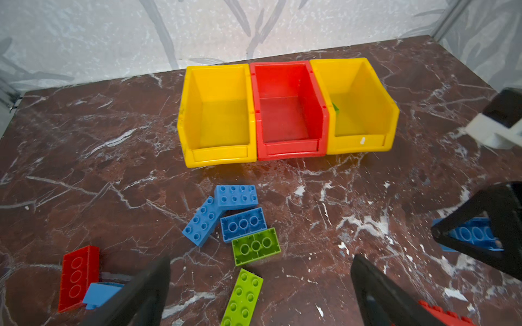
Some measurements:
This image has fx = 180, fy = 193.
Prompt: Is the yellow bin at (363,110) at a distance of less than 200mm from the tips of the gripper fingers? (yes/no)
Response: No

Prompt: I'm aiming for the green brick at (247,289): left or right from here?
Response: left

Prompt: As the gripper's camera sees it, which way, up or down, to aim at the green brick at (247,289)?
Response: down

Prompt: How far the fingers are from the blue lego at (245,223) (millimetres)?
Response: 187

